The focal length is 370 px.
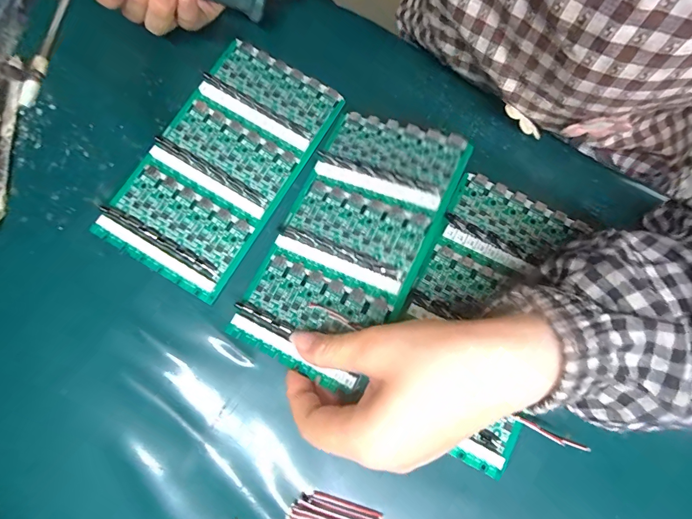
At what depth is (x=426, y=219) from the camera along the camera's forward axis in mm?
246

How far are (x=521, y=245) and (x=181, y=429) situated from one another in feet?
0.887

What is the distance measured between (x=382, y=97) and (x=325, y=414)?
23.7 centimetres

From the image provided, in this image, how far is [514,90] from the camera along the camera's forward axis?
249 mm

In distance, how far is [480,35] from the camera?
0.753 ft

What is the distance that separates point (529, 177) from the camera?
11.07 inches

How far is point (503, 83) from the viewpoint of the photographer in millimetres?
248

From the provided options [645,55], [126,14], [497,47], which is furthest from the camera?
[126,14]

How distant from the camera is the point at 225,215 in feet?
0.894

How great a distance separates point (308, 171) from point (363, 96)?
2.98 inches

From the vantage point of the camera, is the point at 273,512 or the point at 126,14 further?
the point at 126,14

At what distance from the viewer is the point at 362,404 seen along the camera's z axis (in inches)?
7.06

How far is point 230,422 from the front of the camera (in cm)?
24.6

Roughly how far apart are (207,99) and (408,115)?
0.521 feet

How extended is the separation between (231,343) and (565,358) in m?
0.201

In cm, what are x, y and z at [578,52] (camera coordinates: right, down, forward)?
(12.3, -10.9, 19.3)

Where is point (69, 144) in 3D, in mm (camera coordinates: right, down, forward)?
(-211, -88, 281)

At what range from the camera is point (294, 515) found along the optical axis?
23.5 cm

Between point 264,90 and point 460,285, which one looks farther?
point 264,90

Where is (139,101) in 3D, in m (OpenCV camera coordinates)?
(-0.164, -0.125, 0.292)

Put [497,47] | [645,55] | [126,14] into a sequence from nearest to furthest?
1. [645,55]
2. [497,47]
3. [126,14]

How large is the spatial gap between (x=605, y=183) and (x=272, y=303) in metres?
0.269

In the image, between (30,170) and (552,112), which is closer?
(552,112)
